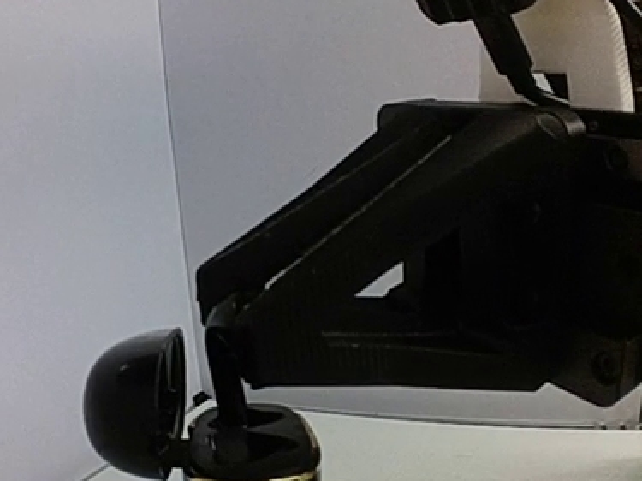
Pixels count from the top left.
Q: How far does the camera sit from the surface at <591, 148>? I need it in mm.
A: 125 mm
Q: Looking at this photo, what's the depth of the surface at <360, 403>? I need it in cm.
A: 88.9 cm
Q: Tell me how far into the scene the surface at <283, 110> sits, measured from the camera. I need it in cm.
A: 86.7 cm
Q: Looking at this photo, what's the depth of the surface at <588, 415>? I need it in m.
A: 0.766 m
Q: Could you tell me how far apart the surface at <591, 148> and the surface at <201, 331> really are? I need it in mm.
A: 941 mm
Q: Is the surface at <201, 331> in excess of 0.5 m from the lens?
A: Yes
